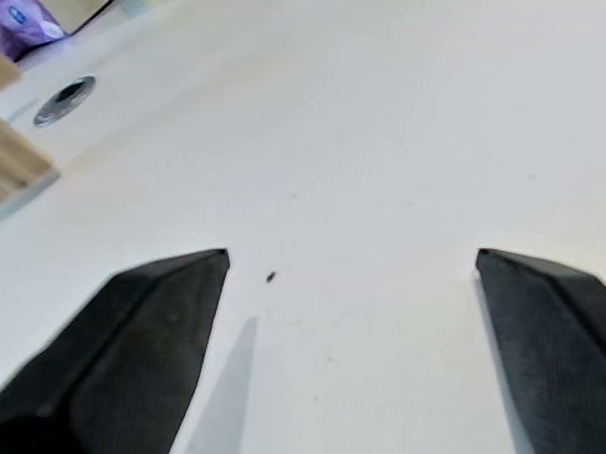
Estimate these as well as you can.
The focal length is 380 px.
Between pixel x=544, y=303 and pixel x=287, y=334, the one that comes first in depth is pixel x=544, y=303.
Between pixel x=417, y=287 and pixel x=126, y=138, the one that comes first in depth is pixel x=417, y=287.
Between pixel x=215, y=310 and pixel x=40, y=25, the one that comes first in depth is pixel x=215, y=310.
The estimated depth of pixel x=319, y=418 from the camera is 90 millimetres.
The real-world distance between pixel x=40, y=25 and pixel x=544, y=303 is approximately 653 millimetres.
